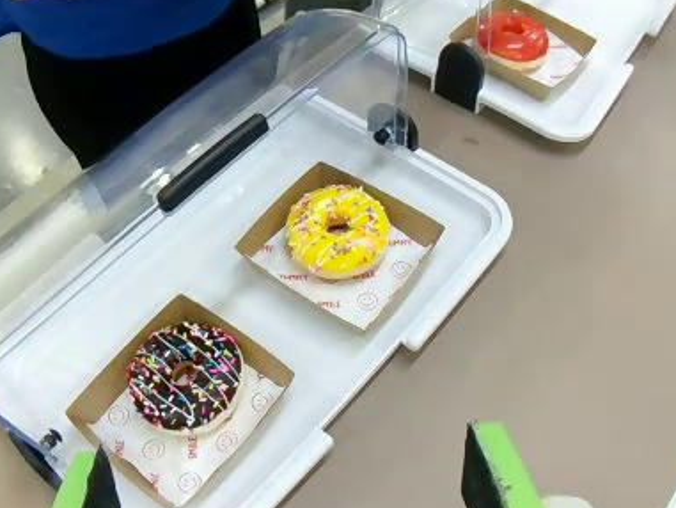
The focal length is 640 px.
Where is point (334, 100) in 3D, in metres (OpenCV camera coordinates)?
(-0.002, -0.163, 0.672)

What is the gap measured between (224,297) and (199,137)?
18.4 centimetres

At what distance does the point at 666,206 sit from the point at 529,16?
0.305 m

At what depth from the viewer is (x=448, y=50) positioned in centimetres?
66.2

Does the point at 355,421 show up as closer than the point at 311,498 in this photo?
No

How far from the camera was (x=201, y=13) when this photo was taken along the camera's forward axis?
775mm

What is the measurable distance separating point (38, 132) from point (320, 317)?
72.21 inches

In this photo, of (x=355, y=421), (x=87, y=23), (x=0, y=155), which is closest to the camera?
(x=355, y=421)

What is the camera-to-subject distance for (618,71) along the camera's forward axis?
702 millimetres

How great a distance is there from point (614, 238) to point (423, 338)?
238 mm

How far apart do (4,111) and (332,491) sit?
83.61 inches

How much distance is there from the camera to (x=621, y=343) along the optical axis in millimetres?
540

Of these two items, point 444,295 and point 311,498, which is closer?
point 311,498

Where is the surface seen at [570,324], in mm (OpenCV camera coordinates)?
(210, 62, 552)

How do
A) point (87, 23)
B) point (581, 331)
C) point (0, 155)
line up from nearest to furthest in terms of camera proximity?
point (581, 331) → point (87, 23) → point (0, 155)

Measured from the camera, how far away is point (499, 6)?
2.518 feet

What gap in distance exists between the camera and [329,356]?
1.738 ft

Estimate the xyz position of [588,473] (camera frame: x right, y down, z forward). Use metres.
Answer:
(0.207, 0.176, 0.477)

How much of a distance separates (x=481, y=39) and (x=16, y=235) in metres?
0.555

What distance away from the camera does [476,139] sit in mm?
674

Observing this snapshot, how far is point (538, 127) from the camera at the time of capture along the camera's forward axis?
0.650m

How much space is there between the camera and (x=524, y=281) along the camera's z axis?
577mm

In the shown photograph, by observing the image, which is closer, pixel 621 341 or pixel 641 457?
pixel 641 457
